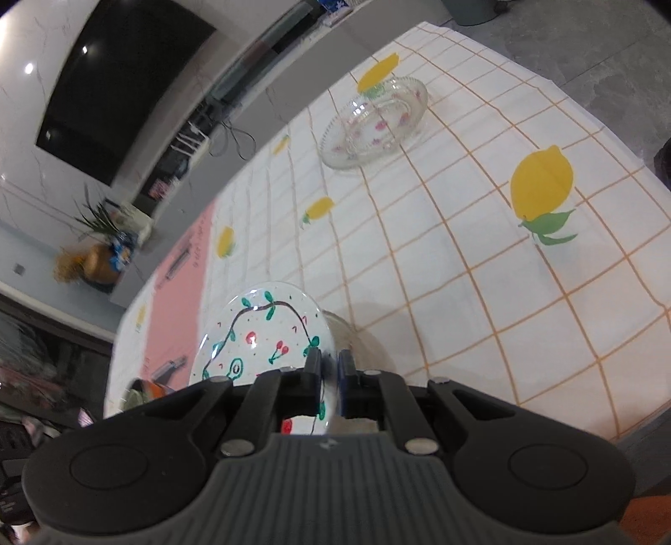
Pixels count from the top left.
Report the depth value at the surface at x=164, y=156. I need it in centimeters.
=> About 167.4cm.
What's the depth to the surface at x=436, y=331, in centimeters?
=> I'd estimate 19.7cm.
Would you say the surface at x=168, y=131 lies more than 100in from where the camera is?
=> no
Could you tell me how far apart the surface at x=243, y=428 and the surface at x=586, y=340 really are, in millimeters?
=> Approximately 170mm.
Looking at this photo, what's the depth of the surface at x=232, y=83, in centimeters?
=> Roughly 149.6cm.
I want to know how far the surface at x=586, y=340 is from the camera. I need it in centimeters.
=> About 12.7cm.
